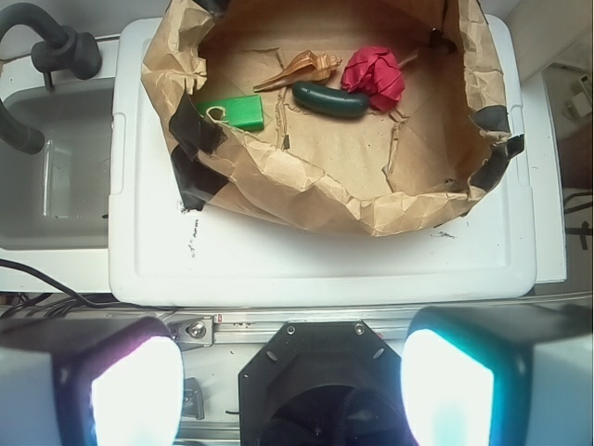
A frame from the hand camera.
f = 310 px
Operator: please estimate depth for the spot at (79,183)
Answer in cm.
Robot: 31.1 cm
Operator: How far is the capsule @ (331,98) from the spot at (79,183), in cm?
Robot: 27.1 cm
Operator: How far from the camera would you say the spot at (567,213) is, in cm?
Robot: 28.8 cm
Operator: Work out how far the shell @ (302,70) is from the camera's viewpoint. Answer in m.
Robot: 0.284 m
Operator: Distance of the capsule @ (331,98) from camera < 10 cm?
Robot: Nope
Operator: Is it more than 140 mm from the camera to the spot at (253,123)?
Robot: Yep
